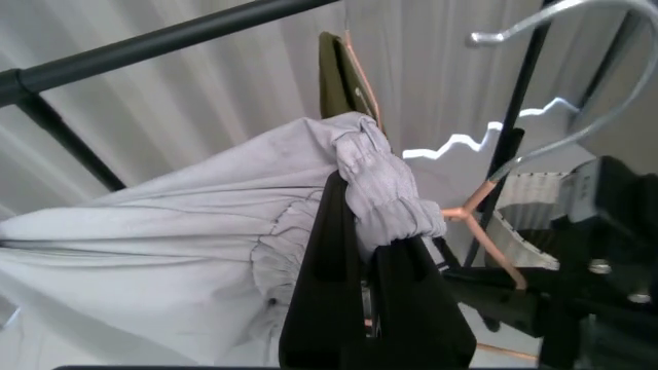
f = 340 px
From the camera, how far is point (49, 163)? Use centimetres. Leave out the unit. 107.0
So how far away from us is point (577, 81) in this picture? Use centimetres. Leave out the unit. 166.7
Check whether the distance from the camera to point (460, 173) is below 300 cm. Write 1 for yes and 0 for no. 1
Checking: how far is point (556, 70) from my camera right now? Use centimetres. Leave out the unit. 154.5
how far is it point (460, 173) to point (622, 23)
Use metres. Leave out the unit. 0.916
